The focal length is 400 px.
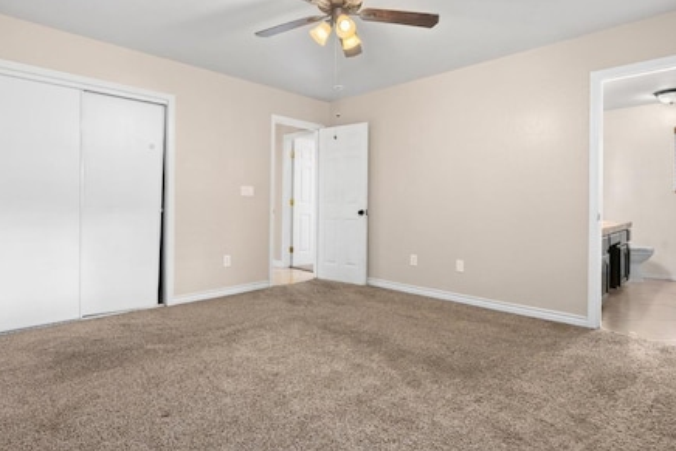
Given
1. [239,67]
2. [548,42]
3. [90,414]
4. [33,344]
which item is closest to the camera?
[90,414]

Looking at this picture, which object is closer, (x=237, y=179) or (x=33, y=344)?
(x=33, y=344)

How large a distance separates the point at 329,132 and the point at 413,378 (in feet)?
12.2

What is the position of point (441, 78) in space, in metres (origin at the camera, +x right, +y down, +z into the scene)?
(1.15, -1.65, 4.31)

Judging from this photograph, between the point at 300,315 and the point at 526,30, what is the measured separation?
125 inches

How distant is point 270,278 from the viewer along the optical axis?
4.99 metres

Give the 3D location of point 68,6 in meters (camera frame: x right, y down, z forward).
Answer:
(-1.99, -1.63, 2.87)

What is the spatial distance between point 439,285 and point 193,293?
268cm

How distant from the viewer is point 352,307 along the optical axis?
4.04 meters

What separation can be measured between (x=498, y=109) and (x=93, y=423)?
397 centimetres

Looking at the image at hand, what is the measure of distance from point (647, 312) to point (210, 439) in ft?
13.8

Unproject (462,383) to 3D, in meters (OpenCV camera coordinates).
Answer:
(0.72, 0.91, 2.33)

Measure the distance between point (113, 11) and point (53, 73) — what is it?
83cm

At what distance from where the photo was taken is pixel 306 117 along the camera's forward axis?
17.4 ft

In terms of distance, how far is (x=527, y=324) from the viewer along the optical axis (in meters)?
3.47

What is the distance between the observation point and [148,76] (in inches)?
151

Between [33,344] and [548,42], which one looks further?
[548,42]

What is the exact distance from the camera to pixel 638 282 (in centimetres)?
545

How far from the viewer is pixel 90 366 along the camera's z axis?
256 centimetres

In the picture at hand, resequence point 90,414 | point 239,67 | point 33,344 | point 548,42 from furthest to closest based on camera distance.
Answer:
point 239,67 → point 548,42 → point 33,344 → point 90,414

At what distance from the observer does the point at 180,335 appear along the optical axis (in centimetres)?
317

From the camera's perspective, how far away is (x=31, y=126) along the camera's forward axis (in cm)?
321
